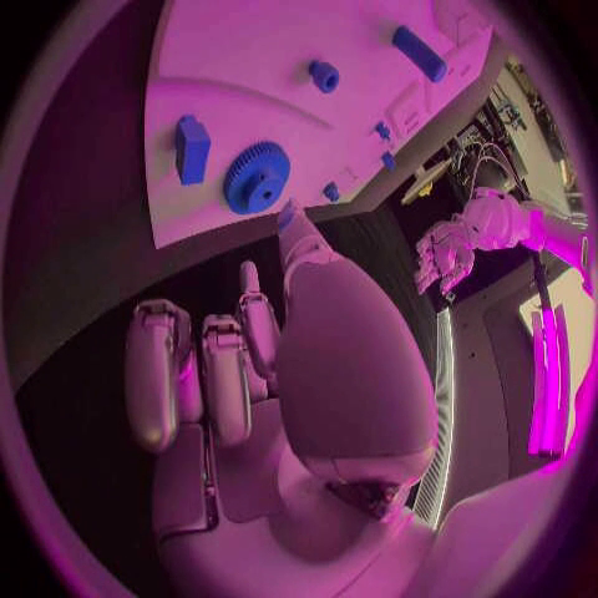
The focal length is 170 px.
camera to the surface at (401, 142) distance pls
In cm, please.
It's roughly 23.2cm from the lens.
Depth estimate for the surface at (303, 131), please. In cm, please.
Looks like 12.0cm.
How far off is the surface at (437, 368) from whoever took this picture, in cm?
Its depth is about 151.4cm.
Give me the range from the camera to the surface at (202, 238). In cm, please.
Maybe 17.3cm.
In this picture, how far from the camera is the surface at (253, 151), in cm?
Depth: 10.4cm.
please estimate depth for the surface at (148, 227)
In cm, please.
Its depth is about 10.2cm.
